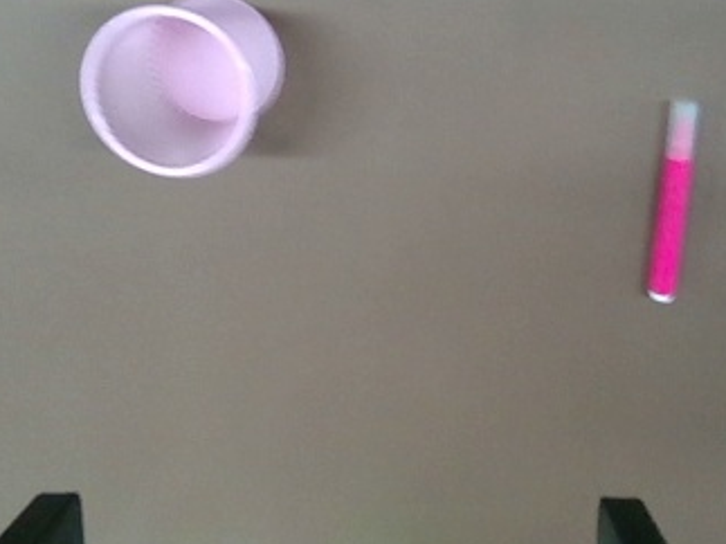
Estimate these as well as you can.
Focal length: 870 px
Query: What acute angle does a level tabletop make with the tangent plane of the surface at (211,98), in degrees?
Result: About 3°
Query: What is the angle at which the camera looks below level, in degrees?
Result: About 66°
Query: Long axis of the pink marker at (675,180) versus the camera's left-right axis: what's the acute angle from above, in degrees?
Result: About 90°
